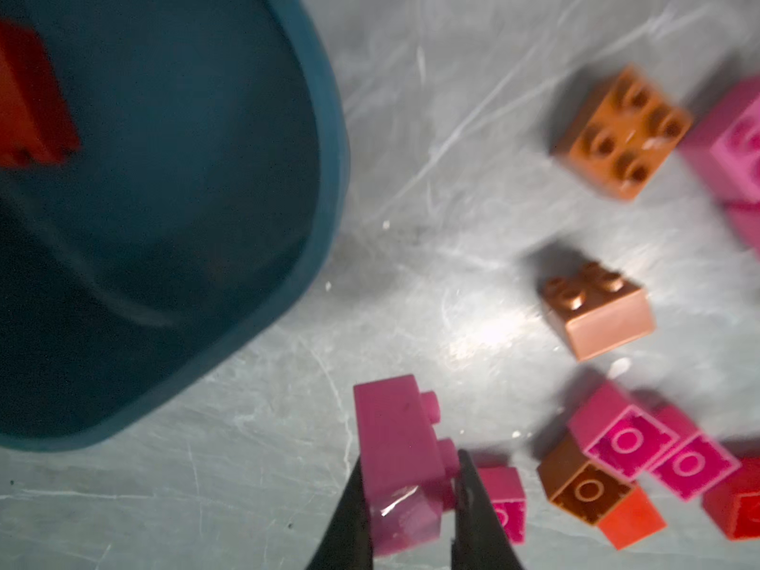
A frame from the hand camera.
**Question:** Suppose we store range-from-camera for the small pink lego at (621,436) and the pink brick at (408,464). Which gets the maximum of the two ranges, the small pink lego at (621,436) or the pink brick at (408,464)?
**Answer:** the small pink lego

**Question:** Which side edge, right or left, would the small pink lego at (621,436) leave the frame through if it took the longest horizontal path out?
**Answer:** left

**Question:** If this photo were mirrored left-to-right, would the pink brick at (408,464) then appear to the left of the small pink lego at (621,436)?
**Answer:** no

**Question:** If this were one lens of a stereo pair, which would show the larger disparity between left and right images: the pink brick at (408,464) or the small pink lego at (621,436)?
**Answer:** the pink brick

